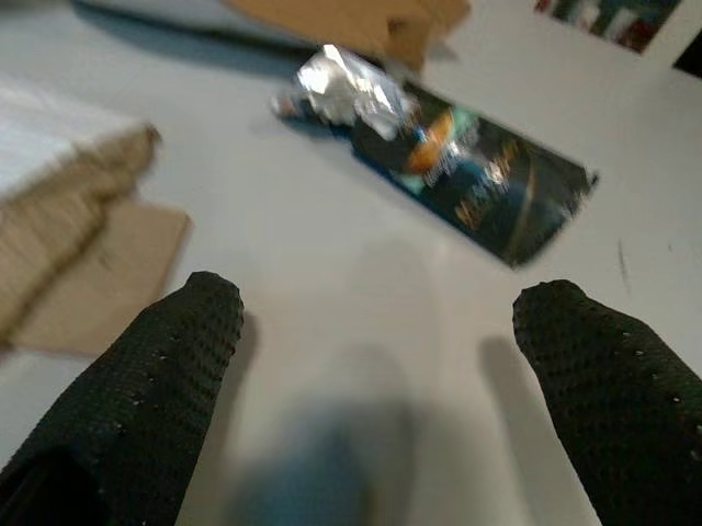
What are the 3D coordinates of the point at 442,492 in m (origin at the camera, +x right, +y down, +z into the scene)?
(0.021, 0.051, 0.098)

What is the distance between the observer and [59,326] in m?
0.100

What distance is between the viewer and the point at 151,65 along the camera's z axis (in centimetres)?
18.8

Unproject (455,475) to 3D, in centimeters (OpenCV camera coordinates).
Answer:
(2.5, 4.9, 10.1)

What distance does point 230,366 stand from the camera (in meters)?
0.105

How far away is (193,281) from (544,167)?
12.5 cm

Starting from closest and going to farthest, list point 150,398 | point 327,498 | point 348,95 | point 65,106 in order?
point 150,398 < point 327,498 < point 65,106 < point 348,95

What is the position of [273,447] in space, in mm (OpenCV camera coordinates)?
(-16, 40, 95)

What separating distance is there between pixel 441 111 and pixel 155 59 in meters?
0.125

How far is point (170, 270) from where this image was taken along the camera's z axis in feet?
0.393

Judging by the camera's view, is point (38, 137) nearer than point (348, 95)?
Yes

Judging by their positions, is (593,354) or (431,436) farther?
(431,436)

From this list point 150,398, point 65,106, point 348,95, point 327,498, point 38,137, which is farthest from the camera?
point 348,95

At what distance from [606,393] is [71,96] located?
0.602 feet

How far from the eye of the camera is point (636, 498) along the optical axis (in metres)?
0.065

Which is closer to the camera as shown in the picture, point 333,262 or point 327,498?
point 327,498

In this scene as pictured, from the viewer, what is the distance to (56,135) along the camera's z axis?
12.9 cm

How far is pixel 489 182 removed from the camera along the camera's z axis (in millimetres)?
156

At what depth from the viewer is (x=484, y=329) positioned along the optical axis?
0.439ft

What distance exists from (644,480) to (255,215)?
0.381 feet

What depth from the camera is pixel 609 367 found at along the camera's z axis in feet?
0.233

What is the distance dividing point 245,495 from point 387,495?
0.030m

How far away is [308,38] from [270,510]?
0.184m
